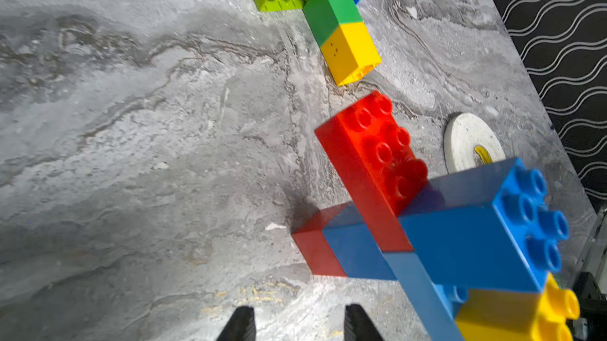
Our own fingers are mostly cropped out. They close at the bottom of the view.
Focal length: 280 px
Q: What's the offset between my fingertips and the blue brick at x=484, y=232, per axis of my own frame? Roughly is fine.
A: right: 60 mm, up: 28 mm and forward: 10 mm
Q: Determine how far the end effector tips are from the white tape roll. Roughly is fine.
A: roughly 323 mm
